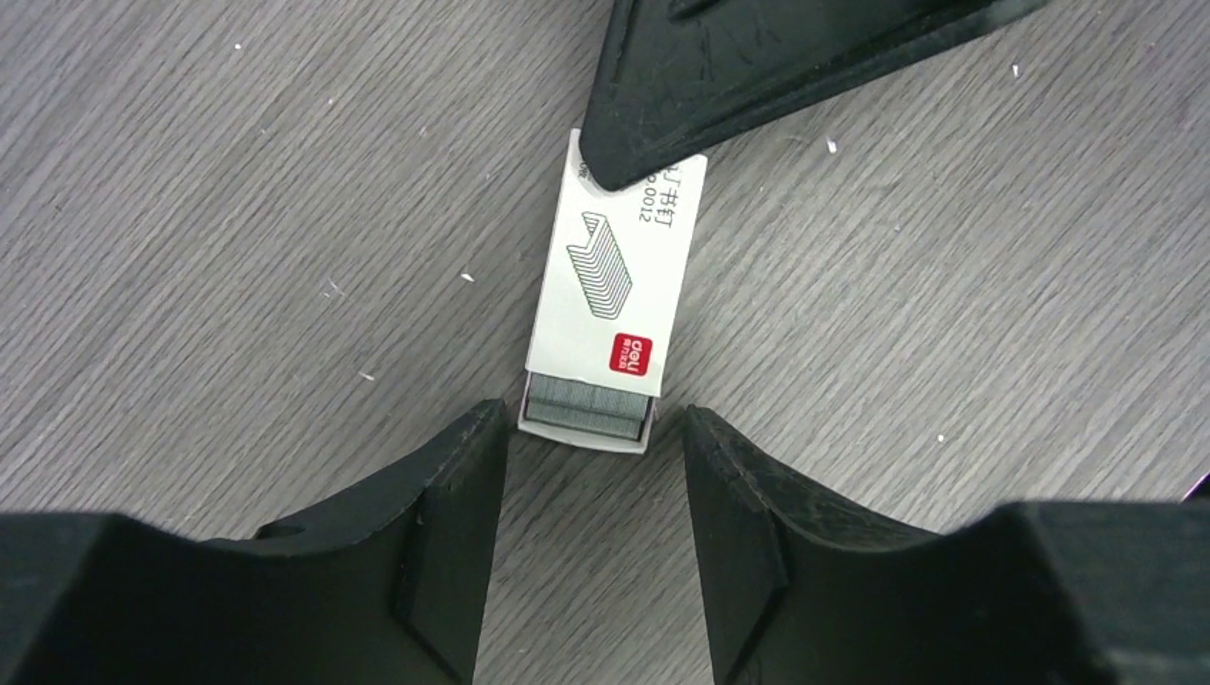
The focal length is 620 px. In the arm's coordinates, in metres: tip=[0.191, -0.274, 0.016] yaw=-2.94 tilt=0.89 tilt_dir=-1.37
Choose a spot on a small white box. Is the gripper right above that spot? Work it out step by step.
Small white box: at (624, 231)
Where the gripper would land: (591, 419)
Error right in the picture ≈ 0.008 m
Error up in the picture ≈ 0.042 m
Picture right, in the arm's axes = (cos(yaw), sin(yaw)) = (cos(-2.94), sin(-2.94)) = (-0.980, -0.200)
Picture up, in the arm's axes = (-sin(yaw), cos(yaw)) = (0.200, -0.980)
Move = error right · picture right + error up · picture up = 0.008 · (-0.980, -0.200) + 0.042 · (0.200, -0.980) = (0.001, -0.043) m
New position = tip + move = (0.191, -0.274) + (0.001, -0.043) = (0.192, -0.317) m
Distance to move = √(0.001² + (-0.043)²) = 0.043 m
Lined up (within 0.02 m)? 0.043 ≥ 0.02, so no
